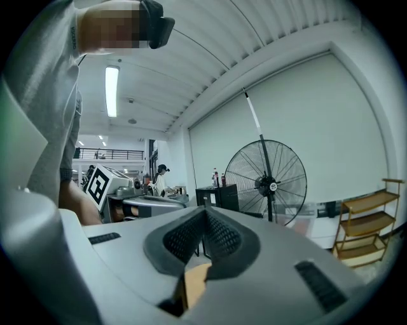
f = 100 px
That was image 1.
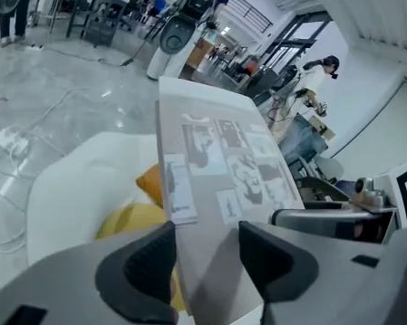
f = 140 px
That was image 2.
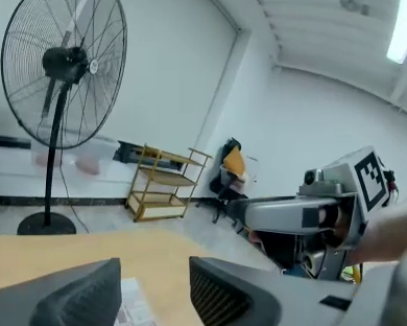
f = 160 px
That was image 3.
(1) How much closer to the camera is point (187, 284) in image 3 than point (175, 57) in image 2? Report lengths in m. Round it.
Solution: 0.9 m.
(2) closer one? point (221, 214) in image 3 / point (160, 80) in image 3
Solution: Point (160, 80) in image 3.
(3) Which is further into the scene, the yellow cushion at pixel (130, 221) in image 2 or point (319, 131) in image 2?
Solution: Point (319, 131) in image 2.
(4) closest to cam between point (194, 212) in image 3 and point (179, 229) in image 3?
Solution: Point (179, 229) in image 3.
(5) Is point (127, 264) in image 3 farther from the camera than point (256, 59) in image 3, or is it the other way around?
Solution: Point (256, 59) in image 3.
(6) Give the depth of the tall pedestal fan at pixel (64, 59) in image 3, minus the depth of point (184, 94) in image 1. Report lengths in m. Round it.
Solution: -1.3 m.
